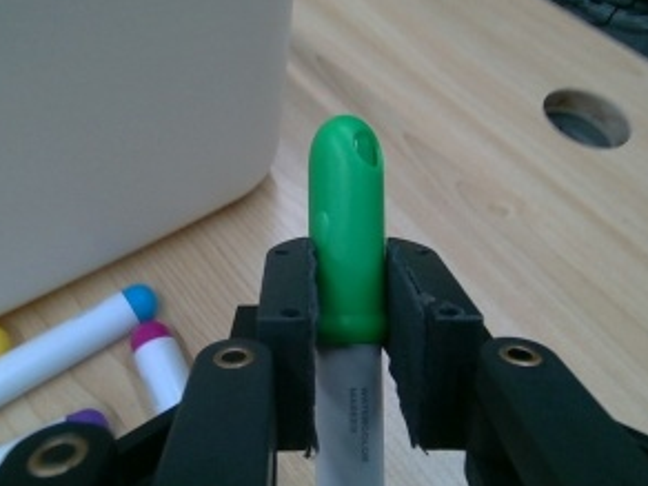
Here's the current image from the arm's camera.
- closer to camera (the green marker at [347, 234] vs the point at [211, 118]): the green marker at [347, 234]
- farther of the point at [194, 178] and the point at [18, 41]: the point at [194, 178]
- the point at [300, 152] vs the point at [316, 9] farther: the point at [316, 9]
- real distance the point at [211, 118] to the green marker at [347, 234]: 8.4 cm
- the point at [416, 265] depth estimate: 9.1 cm
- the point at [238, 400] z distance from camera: 6.0 cm
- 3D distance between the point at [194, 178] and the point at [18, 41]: 7.9 cm
